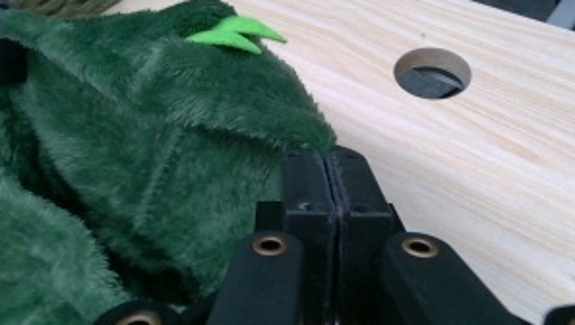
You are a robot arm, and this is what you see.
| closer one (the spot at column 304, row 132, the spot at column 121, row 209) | spot at column 304, row 132 |
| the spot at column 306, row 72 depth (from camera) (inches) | 11.7 |
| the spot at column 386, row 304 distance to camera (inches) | 2.8 |
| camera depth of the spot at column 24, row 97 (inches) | 5.8 |
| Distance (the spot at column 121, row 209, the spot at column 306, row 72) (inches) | 7.5 |
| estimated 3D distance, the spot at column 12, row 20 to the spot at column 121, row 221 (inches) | 3.0 |
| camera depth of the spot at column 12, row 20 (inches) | 5.3 |
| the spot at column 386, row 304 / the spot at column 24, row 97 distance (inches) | 5.7 |
